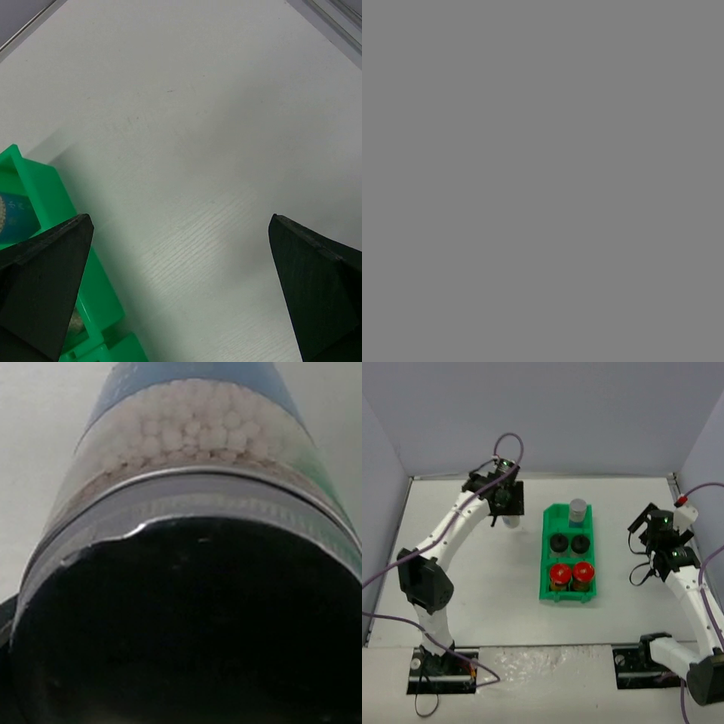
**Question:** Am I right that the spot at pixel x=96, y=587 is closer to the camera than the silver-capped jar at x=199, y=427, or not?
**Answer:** Yes.

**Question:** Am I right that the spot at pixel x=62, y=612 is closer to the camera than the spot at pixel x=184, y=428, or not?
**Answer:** Yes.

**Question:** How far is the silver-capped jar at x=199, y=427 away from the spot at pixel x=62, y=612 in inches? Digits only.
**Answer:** 1.7

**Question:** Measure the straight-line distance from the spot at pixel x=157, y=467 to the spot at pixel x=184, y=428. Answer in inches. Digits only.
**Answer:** 0.6

